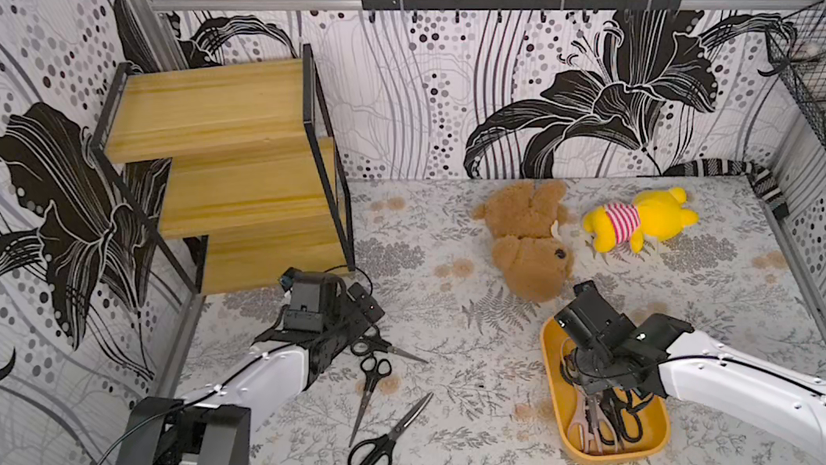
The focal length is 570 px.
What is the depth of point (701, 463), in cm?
86.1
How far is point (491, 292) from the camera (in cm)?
105.9
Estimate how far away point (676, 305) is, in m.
1.04
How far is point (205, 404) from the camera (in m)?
0.49
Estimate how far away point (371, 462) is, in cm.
85.7
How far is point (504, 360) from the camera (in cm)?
97.4
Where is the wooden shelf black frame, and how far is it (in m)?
(254, 196), 0.988 m
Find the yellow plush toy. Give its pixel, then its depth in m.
(607, 226), 1.073 m
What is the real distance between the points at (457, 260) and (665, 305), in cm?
39.5
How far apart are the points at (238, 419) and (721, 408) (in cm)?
44.6
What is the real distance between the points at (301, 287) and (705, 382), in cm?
48.6
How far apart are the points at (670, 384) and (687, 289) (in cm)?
51.5
